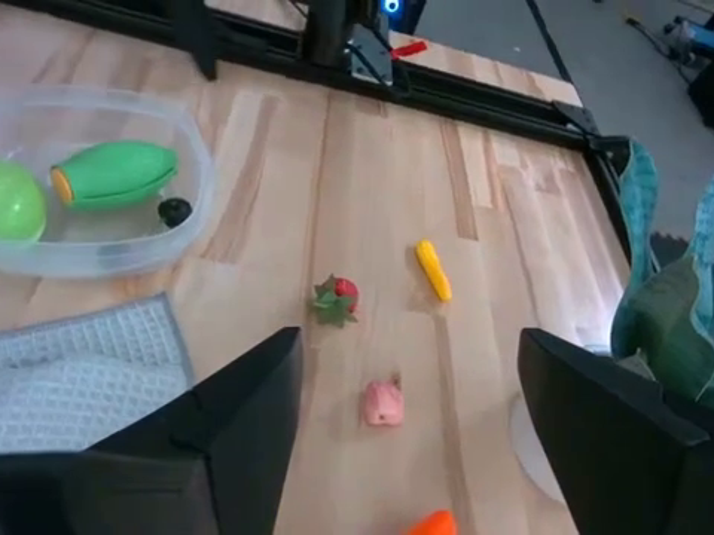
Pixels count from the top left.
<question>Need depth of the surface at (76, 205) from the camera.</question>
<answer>~354 mm</answer>
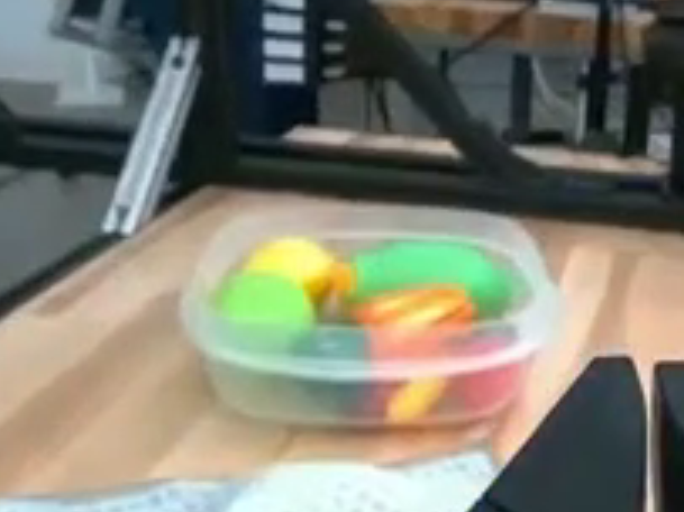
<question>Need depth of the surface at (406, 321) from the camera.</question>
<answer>~502 mm</answer>
